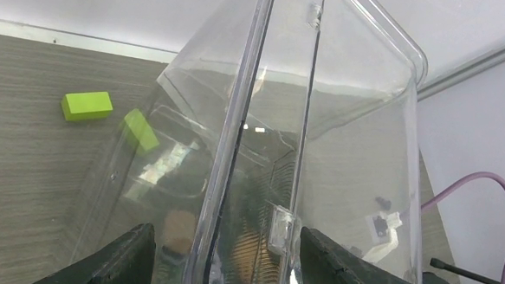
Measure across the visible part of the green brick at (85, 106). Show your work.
True span: about 5.4 cm
Opposite edges: (62, 108), (111, 104)
Apparent span = sqrt((111 - 62)^2 + (108 - 104)^2) = 49 px
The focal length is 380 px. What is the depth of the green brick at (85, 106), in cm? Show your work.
Depth = focal length * true span / apparent span = 380 * 5.4 / 49 = 41.9 cm
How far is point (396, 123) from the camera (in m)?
0.28
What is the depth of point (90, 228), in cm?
41.9
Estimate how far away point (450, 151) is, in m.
0.90
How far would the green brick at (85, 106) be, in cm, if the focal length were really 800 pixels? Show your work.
Depth = focal length * true span / apparent span = 800 * 5.4 / 49 = 88.2 cm
